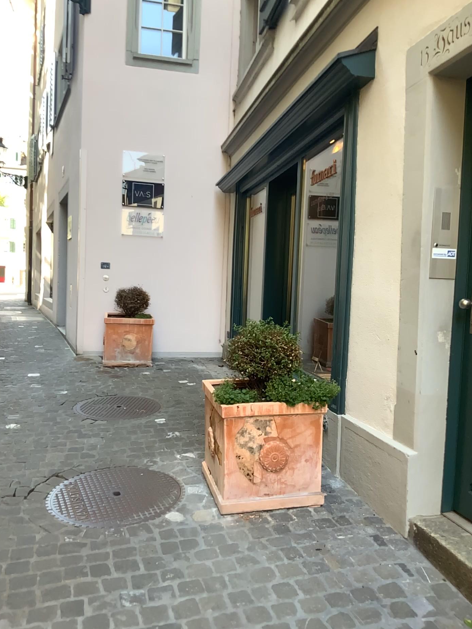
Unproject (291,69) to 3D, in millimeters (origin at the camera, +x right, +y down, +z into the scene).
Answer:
(428, -1870, 4119)

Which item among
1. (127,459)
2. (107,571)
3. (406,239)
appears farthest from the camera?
(127,459)

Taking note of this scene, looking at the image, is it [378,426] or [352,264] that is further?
[352,264]

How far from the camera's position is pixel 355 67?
292 cm

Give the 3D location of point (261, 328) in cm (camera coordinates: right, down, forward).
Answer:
(14, 7, 288)

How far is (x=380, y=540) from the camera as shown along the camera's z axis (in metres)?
2.51

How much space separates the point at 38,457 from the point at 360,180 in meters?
2.58

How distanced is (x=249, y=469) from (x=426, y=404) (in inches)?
36.5

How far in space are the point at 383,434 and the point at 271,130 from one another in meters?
2.60

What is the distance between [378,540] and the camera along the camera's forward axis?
251cm

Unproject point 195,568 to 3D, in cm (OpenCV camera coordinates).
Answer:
(-17, 106, 224)

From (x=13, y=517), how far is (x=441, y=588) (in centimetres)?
197

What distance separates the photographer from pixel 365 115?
9.92 ft

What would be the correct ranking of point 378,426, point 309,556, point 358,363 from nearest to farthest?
point 309,556, point 378,426, point 358,363

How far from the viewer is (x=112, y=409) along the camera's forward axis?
14.5 ft

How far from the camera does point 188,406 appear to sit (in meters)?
4.56

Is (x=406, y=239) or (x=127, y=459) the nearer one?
(x=406, y=239)

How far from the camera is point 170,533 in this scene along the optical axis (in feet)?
8.30

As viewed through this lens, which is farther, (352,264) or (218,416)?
(352,264)

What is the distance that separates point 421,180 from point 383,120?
56 cm

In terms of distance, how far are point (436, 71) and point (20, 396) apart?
3.99 metres

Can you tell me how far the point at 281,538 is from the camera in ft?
8.21

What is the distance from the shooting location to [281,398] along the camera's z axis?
9.01 ft
